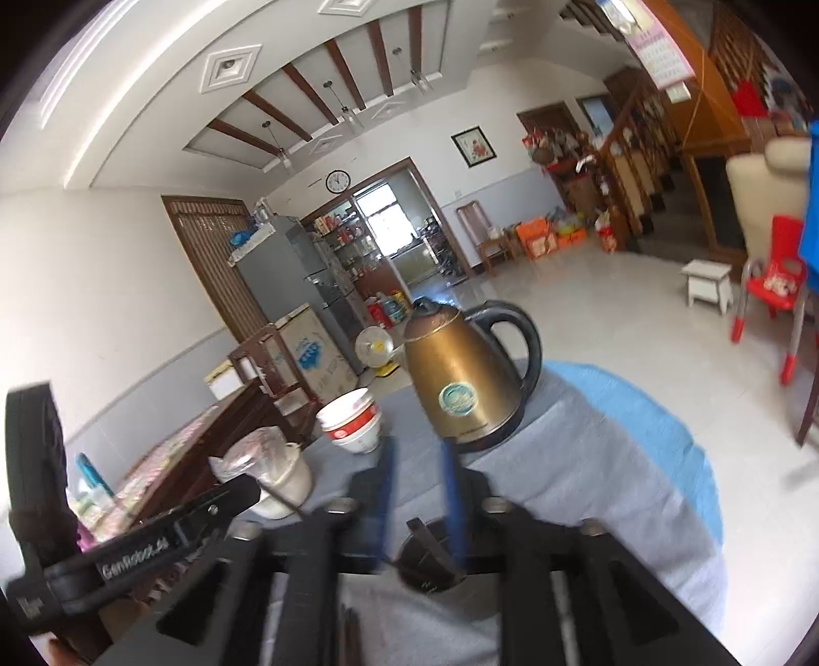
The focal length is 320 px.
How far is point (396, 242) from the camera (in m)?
4.601
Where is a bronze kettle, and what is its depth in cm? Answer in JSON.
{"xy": [473, 394], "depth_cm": 43.3}
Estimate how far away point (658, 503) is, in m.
0.221
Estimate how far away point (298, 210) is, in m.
4.092
